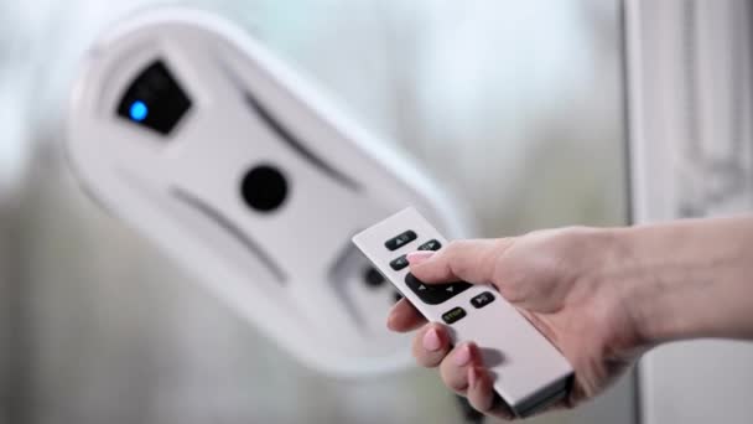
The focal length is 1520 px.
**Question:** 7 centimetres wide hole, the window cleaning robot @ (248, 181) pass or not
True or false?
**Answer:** False.

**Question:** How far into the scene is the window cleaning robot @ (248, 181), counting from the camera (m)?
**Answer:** 0.881 metres.

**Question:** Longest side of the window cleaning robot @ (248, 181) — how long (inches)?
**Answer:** 10.0 inches.

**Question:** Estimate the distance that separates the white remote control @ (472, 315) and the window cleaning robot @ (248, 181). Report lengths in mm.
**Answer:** 219 millimetres.

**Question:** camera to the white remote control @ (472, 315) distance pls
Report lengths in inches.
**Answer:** 27.9 inches.

